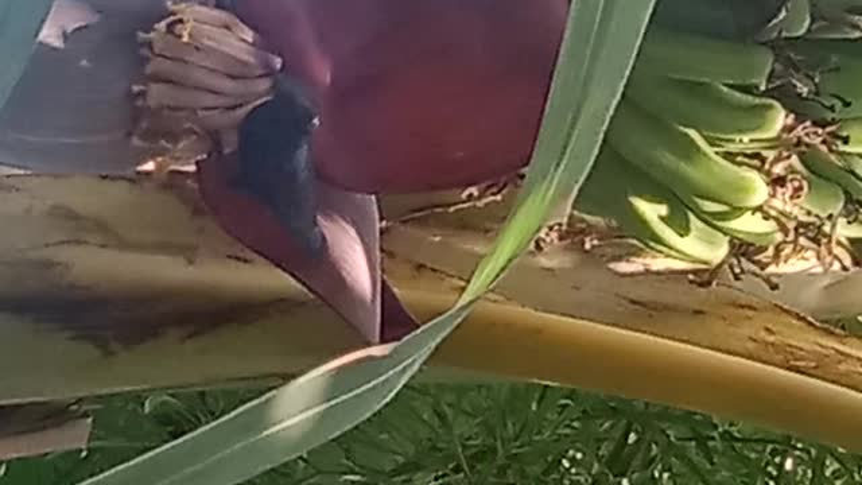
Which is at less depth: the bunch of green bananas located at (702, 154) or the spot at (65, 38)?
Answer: The spot at (65, 38).
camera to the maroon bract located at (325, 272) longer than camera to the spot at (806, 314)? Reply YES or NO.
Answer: NO.
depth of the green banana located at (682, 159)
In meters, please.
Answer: Approx. 1.58m.
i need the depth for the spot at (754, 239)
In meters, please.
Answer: Approx. 1.66m.
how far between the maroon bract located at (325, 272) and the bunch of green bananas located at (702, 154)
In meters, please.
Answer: Approx. 0.27m.
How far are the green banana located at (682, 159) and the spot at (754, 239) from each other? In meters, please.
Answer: Approx. 0.11m.
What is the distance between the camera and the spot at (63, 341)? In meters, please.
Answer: Approx. 1.52m.
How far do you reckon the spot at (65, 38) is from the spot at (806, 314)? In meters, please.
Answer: Approx. 0.63m.
